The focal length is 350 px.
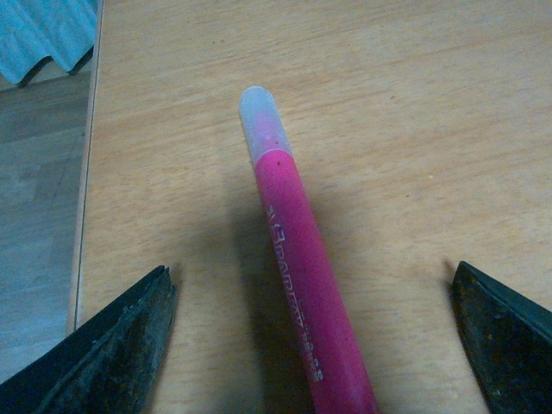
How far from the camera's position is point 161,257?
116mm

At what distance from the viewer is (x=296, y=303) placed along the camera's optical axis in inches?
3.48

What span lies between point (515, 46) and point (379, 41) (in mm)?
59

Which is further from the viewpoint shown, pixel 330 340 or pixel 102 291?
pixel 102 291

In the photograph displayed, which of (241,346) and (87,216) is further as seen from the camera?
(87,216)

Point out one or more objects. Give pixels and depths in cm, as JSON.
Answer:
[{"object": "marker", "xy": [297, 260], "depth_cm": 9.2}]

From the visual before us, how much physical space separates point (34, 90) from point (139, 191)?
1.115 meters

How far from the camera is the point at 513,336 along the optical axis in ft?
0.252

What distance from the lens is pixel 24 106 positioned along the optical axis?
3.110ft

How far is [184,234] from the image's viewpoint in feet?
0.393

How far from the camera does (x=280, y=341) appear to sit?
98 mm

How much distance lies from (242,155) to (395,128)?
0.199 feet

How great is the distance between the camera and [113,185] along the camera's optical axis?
13.4 centimetres

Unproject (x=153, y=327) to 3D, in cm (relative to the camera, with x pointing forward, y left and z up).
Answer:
(8.8, 3.2, -3.0)

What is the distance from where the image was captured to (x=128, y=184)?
13.4 cm

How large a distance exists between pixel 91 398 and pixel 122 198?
8.0cm

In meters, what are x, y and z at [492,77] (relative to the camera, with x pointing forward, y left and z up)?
(0.143, -0.091, 0.057)
